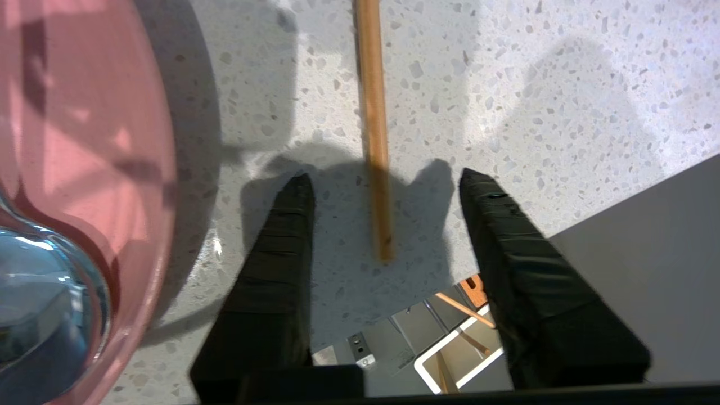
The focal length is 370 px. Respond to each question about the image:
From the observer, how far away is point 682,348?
377 mm

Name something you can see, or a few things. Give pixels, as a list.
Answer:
- pink plate (73, 140)
- metal spoon (45, 304)

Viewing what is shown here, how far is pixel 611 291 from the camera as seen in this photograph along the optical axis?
1.463 feet

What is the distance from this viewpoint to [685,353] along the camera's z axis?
1.230 ft

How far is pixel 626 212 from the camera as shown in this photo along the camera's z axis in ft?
1.263
